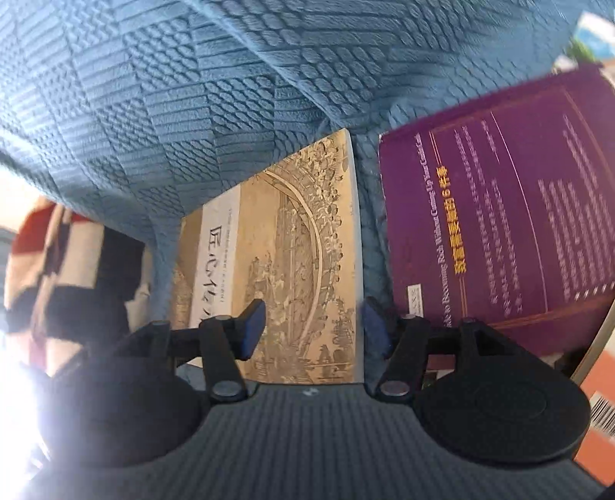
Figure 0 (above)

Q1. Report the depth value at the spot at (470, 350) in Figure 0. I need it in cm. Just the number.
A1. 6.9

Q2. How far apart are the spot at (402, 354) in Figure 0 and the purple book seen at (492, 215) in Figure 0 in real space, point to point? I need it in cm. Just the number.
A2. 9.4

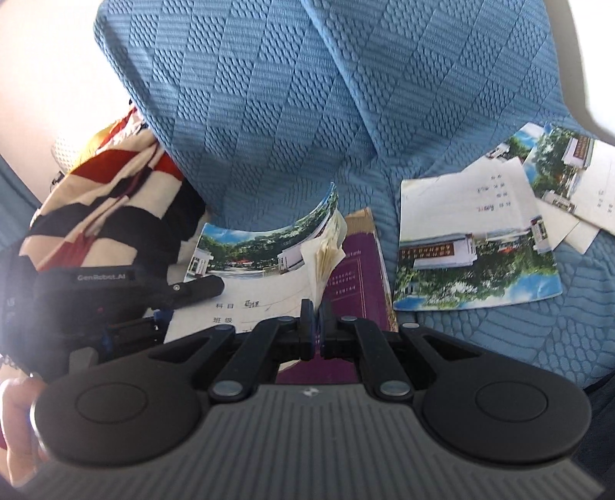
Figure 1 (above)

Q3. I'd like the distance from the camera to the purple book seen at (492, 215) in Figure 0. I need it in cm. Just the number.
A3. 12.3

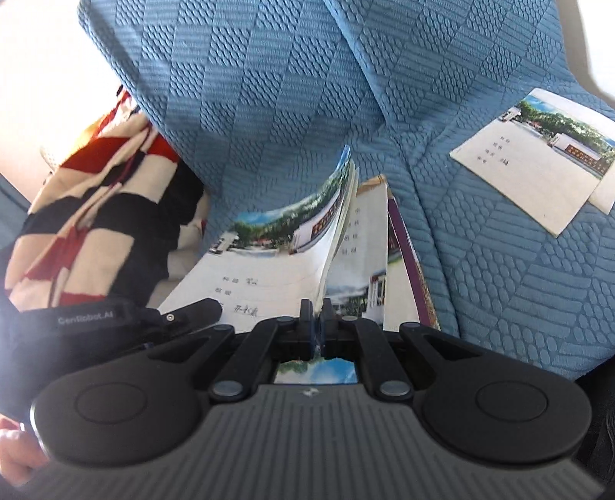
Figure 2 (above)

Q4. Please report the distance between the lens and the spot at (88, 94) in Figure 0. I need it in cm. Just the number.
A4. 16.7

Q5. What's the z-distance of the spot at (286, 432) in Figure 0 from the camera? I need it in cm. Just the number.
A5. 4.5

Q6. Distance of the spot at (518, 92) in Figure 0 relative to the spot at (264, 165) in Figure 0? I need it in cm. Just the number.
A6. 22.0

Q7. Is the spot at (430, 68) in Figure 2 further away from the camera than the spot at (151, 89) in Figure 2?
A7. No

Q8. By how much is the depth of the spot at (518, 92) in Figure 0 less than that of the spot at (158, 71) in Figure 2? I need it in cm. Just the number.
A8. 21.1

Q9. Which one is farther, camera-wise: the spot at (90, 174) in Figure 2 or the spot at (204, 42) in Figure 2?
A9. spot at (90, 174) in Figure 2

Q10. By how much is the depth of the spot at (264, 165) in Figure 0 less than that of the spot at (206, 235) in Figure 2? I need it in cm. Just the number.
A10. 20.9

